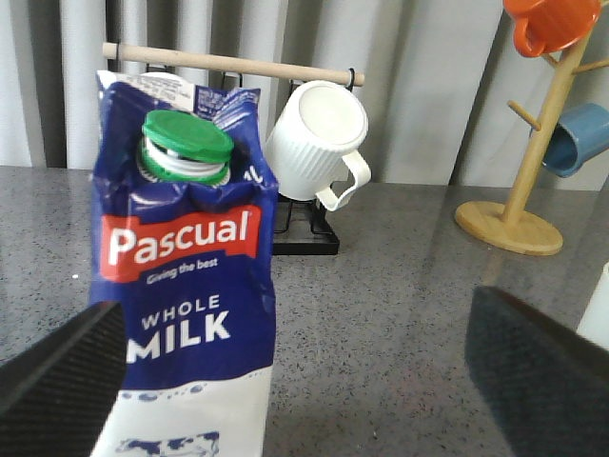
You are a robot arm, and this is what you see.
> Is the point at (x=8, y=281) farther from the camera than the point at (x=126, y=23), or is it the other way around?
The point at (x=126, y=23) lies farther out.
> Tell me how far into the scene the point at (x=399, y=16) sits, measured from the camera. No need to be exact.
Close to 0.64 m.
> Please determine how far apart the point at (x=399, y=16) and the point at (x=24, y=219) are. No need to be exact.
Best guess: 0.52 m.
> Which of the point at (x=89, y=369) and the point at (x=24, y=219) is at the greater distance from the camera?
The point at (x=24, y=219) is deeper.
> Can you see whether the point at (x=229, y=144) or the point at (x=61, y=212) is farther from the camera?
The point at (x=61, y=212).
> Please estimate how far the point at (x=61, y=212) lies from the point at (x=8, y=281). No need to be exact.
Roughly 0.12 m in a straight line.
